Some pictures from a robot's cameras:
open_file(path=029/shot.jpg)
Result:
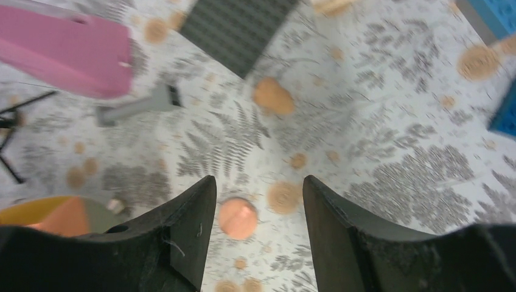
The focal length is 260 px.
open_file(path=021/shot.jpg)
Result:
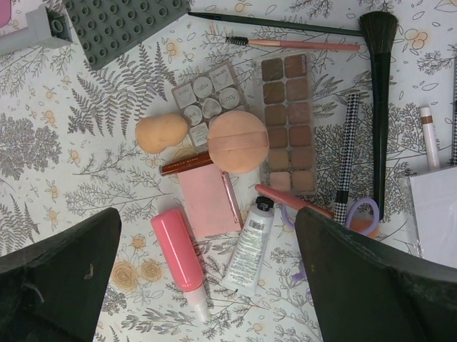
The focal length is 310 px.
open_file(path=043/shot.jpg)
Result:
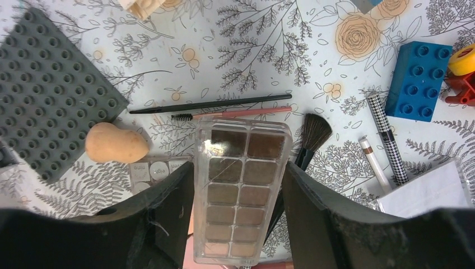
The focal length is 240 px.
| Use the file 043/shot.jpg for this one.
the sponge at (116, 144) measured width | 3.2 cm. |
